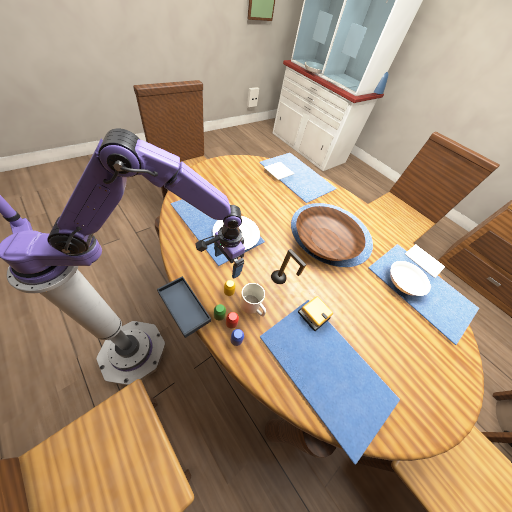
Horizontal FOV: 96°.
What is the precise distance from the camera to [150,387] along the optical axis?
53.22 inches

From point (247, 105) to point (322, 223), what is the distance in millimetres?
2878

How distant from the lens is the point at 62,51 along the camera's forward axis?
189.5 cm

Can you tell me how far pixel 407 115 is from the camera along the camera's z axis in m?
2.735

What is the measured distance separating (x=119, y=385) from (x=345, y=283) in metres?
1.377

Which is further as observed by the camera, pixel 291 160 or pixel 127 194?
pixel 127 194

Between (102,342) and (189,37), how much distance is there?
9.596 ft

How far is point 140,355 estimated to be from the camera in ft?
4.410

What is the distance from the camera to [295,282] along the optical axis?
99.5 centimetres

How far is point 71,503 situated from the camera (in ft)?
2.483

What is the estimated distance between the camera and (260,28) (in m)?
2.706

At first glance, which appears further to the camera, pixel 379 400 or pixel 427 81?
pixel 427 81

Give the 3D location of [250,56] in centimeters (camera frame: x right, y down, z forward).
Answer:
(-6.8, -247.2, 286.1)

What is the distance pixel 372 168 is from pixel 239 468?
11.778ft

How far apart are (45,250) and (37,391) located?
1207 millimetres

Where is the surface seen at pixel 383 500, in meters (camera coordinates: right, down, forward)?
(0.672, 1.288, 1.216)

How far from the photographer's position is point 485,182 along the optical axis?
2.456 meters

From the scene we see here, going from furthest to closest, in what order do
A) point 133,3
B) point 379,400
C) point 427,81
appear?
point 427,81, point 133,3, point 379,400

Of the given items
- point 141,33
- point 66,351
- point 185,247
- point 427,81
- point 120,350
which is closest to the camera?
point 185,247

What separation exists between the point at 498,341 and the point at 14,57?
14.594ft

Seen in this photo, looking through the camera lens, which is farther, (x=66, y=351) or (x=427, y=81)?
(x=427, y=81)

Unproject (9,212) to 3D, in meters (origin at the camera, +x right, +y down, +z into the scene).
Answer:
(-0.759, -0.134, 0.711)

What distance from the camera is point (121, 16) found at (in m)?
1.962
